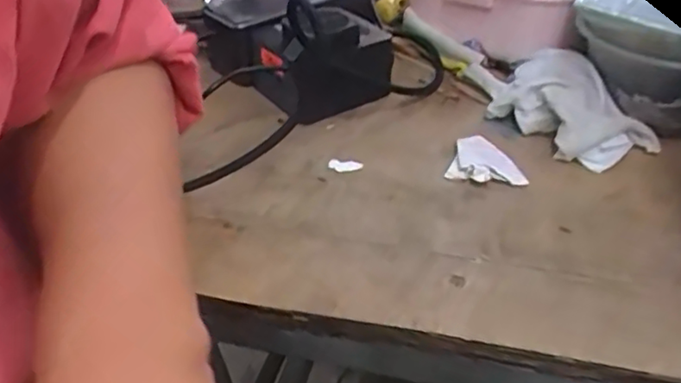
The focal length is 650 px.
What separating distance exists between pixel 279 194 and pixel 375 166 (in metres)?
0.063

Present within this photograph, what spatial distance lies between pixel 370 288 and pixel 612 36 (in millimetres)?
196

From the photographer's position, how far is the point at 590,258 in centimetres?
32.1

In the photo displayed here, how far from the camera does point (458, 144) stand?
0.399 metres

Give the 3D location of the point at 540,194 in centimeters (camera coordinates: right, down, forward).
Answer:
(11.1, 0.2, 36.1)

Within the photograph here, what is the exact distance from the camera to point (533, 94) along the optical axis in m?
0.403

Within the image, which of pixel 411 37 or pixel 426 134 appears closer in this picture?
pixel 426 134

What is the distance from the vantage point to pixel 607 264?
0.317m

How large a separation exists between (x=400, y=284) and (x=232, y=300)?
80 millimetres

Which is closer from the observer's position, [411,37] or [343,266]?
[343,266]

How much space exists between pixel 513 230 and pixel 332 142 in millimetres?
137

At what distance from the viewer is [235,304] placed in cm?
30.8

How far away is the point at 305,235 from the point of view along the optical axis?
34.7 cm

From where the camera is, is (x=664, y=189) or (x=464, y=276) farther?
(x=664, y=189)

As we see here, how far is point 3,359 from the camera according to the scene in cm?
19.2

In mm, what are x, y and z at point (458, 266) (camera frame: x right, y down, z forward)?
(58, 37, 321)

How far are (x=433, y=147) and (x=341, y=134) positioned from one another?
0.203 feet

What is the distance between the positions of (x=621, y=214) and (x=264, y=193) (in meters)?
0.197

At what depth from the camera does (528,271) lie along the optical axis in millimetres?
316

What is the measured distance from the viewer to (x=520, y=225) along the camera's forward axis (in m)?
0.336

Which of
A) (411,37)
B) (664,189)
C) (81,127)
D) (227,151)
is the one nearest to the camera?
(81,127)

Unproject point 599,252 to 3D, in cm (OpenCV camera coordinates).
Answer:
(12.9, 3.0, 32.4)

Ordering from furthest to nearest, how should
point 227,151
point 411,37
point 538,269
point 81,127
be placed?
point 411,37 → point 227,151 → point 538,269 → point 81,127
